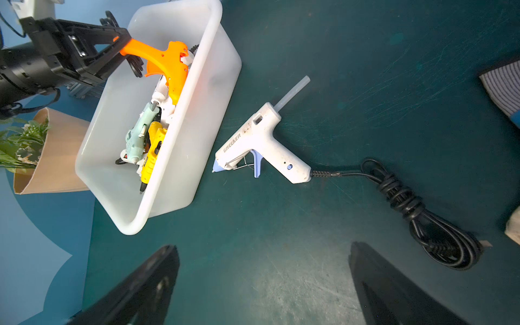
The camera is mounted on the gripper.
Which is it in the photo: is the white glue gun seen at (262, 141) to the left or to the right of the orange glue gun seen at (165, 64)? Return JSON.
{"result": "right"}
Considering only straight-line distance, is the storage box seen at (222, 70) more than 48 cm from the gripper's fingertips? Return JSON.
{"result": false}
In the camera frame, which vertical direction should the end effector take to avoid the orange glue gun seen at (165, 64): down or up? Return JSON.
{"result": "down"}
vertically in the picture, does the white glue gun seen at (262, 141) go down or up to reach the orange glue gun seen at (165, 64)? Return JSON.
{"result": "up"}
